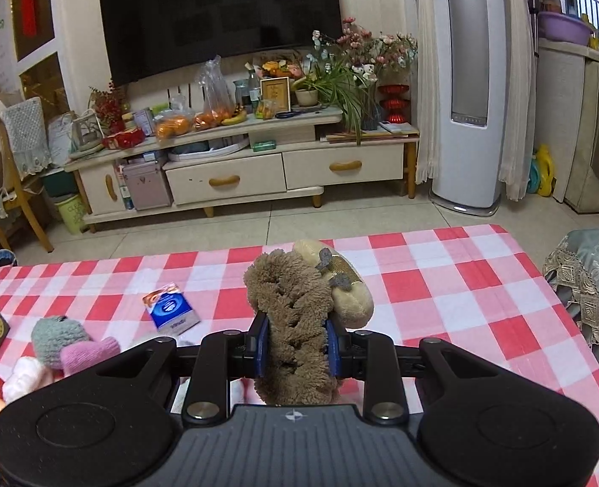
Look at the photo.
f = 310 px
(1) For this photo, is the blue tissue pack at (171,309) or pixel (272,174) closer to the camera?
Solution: the blue tissue pack at (171,309)
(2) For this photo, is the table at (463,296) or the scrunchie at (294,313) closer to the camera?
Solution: the scrunchie
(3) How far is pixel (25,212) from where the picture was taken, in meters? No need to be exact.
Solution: 1.24 meters
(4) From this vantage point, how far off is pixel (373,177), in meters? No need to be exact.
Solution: 1.33 meters
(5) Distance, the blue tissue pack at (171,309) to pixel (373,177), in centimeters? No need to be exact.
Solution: 115 centimeters
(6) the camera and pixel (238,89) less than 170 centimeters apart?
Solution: yep
